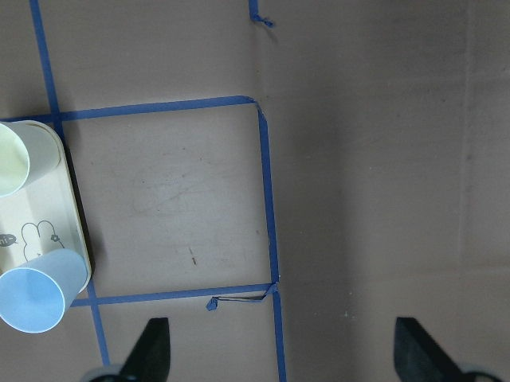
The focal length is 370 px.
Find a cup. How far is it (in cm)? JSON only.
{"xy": [40, 290], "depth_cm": 45.1}
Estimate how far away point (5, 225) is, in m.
0.462
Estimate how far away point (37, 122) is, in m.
0.420
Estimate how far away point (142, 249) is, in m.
0.469
